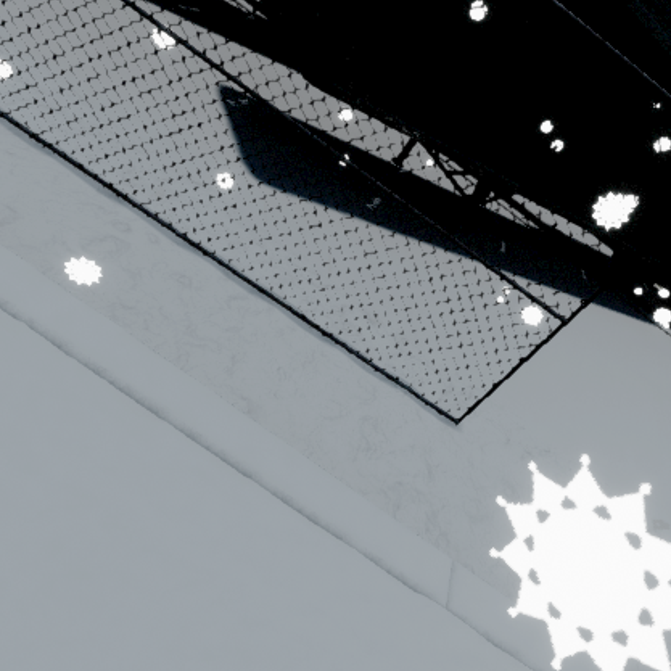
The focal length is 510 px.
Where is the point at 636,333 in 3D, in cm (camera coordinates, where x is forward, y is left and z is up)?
(1123, -685, 5)

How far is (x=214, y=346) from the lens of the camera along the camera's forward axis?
151 inches

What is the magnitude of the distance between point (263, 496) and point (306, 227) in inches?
151

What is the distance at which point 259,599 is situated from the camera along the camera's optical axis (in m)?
2.63

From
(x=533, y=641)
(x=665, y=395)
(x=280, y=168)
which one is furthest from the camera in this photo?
(x=665, y=395)

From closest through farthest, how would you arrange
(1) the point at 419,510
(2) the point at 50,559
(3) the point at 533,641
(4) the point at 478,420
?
1. (2) the point at 50,559
2. (3) the point at 533,641
3. (1) the point at 419,510
4. (4) the point at 478,420

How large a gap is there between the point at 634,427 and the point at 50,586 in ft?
24.9

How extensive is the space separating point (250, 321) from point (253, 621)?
2.25 meters

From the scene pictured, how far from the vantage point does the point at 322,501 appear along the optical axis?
3.16 meters

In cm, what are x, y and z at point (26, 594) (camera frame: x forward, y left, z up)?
(218, 119, -100)

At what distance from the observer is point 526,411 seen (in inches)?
234

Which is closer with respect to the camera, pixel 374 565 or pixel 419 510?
pixel 374 565

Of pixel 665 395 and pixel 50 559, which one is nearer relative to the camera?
pixel 50 559

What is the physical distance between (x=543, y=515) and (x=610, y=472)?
6.83 feet

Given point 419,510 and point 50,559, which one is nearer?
point 50,559

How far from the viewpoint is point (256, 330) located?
165 inches

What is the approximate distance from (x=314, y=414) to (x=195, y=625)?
1711mm

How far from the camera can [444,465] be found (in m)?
4.28

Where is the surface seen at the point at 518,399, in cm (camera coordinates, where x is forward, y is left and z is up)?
(603, -219, -75)

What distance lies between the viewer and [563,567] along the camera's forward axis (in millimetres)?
536

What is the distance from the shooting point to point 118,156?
4.80 meters

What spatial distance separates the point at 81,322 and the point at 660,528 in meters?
6.07

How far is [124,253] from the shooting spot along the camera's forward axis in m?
4.00
